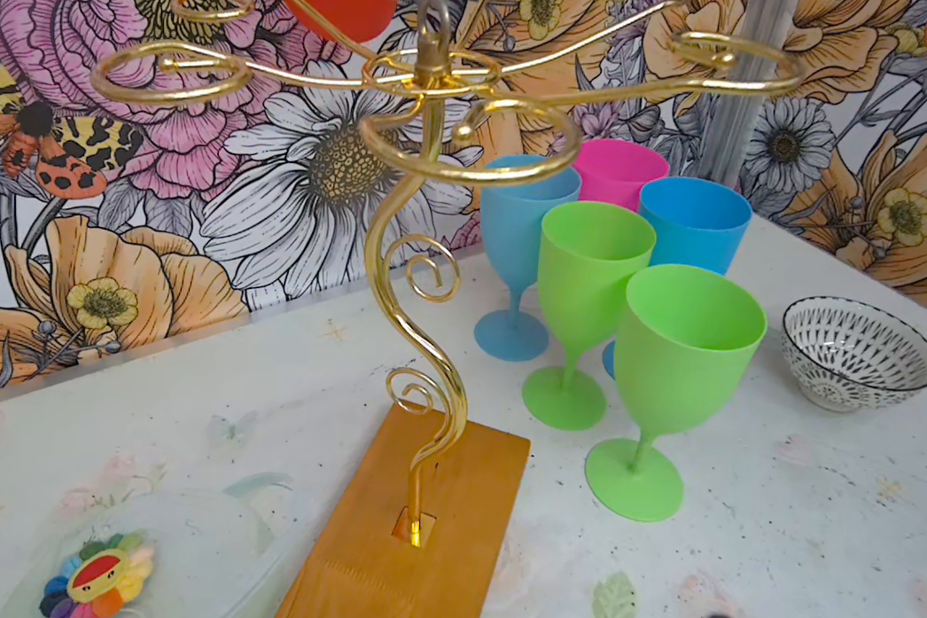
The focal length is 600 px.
Q1. How wide should I open the fingers to get around the patterned bowl? (in centimeters) Tell me briefly.
A1. 12.7 cm, roughly.

Q2. What's the camera's distance to the patterned bowl? (in centimeters) Tell me briefly.
A2. The depth is 54.8 cm.

Q3. So how far away from us is the rainbow flower charm in this picture? (in centimeters) Tell me briefly.
A3. Roughly 40.3 cm from the viewpoint.

